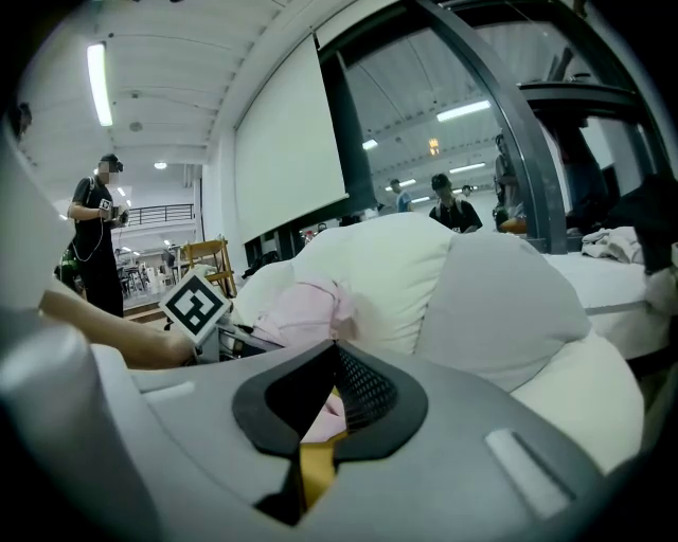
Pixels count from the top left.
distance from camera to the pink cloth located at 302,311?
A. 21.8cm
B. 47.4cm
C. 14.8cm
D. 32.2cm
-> A
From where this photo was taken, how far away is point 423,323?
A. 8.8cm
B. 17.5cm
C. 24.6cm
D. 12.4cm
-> C
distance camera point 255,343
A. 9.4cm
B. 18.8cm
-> B
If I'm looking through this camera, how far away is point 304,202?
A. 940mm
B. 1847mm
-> A
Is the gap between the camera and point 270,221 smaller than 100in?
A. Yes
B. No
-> A
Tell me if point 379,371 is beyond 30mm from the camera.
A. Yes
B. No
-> A
